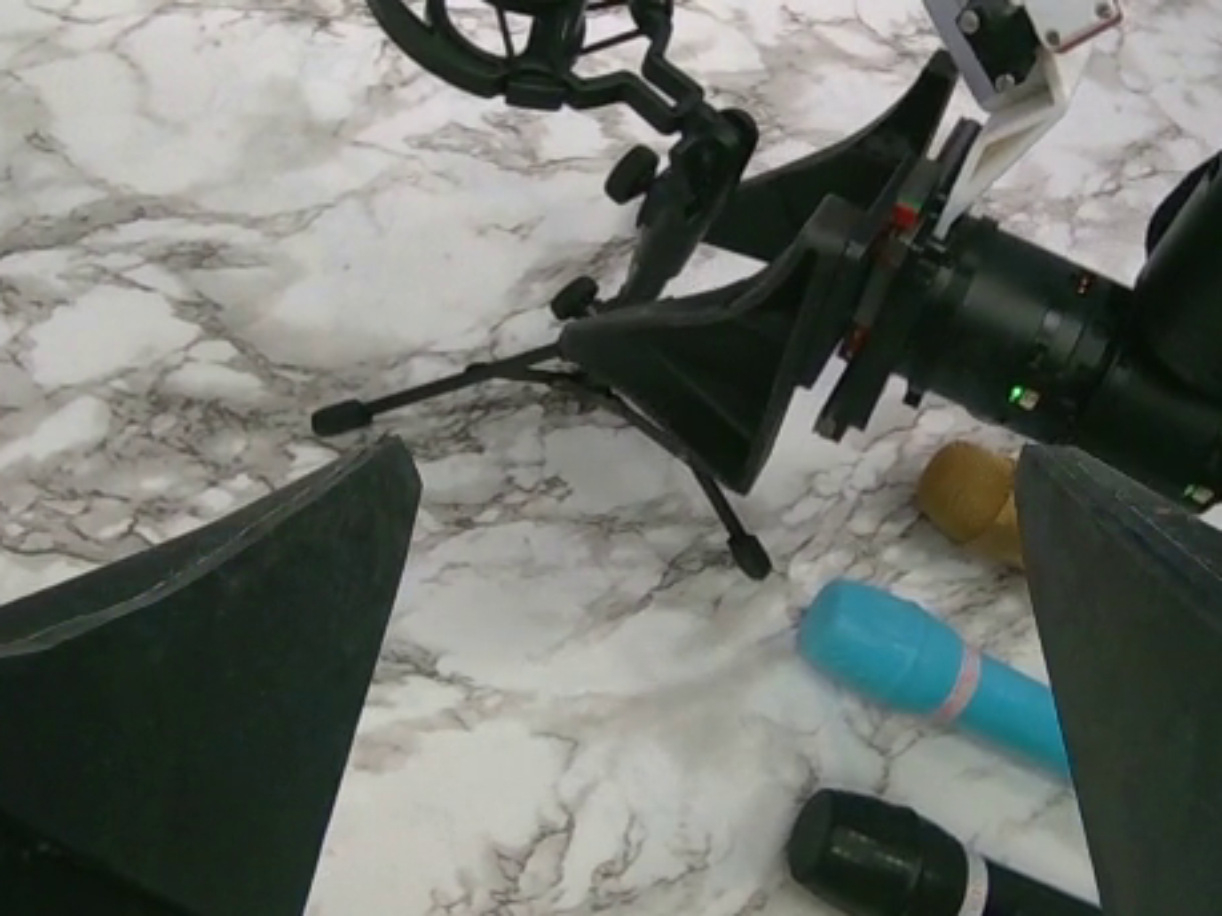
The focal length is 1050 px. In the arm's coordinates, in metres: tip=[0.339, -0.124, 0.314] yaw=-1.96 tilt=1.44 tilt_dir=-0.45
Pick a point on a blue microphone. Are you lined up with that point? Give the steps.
Blue microphone: pixel (869, 637)
Going straight down, the gripper lands at: (449, 783)
Offset right in the image ≈ 0.154 m
Offset up in the image ≈ 0.059 m
Image right, in the arm's axes = (cos(yaw), sin(yaw)) = (cos(-1.96), sin(-1.96)) = (-0.379, -0.925)
Image up, in the arm's axes = (-sin(yaw), cos(yaw)) = (0.925, -0.379)
Move = offset right * image right + offset up * image up = 0.154 * (-0.379, -0.925) + 0.059 * (0.925, -0.379) = (-0.004, -0.165) m
New position = tip + move = (0.339, -0.124) + (-0.004, -0.165) = (0.335, -0.289) m
Length of the move = sqrt((-0.004)^2 + (-0.165)^2) = 0.165 m
Lined up (within 0.02 m)? 0.165 >= 0.02, so no
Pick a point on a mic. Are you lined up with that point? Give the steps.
Mic: pixel (861, 850)
Going straight down, the gripper lands at: (449, 783)
Offset right in the image ≈ 0.148 m
Offset up in the image ≈ -0.021 m
Image right, in the arm's axes = (cos(yaw), sin(yaw)) = (cos(-1.96), sin(-1.96)) = (-0.379, -0.925)
Image up, in the arm's axes = (-sin(yaw), cos(yaw)) = (0.925, -0.379)
Move = offset right * image right + offset up * image up = 0.148 * (-0.379, -0.925) + (-0.021) * (0.925, -0.379) = (-0.076, -0.129) m
New position = tip + move = (0.339, -0.124) + (-0.076, -0.129) = (0.263, -0.253) m
Length of the move = sqrt((-0.076)^2 + (-0.129)^2) = 0.150 m
Lined up (within 0.02 m)? 0.150 >= 0.02, so no
